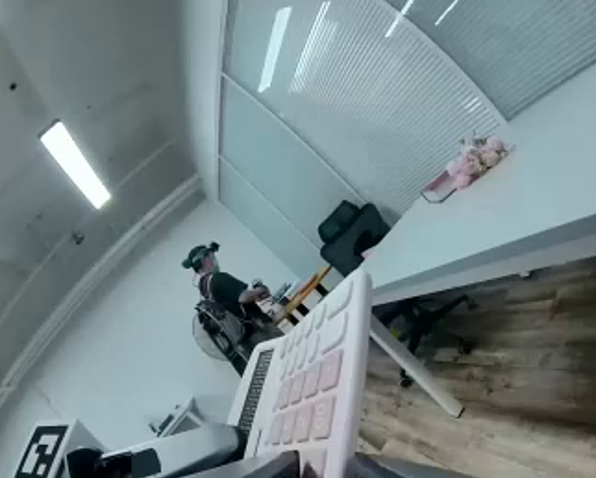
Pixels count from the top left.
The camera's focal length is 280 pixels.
### Given pixel (417, 76) and pixel (124, 458), return the one closer to the camera.
The closer one is pixel (124, 458).

### If you measured straight from pixel (509, 223) to pixel (452, 421) with a ruler, what would you get in centimetres? A rough figure will do.
roughly 105 cm

### What distance is pixel (452, 421) from the camera at in centimetres? A rough figure will do.
It's roughly 94 cm from the lens.

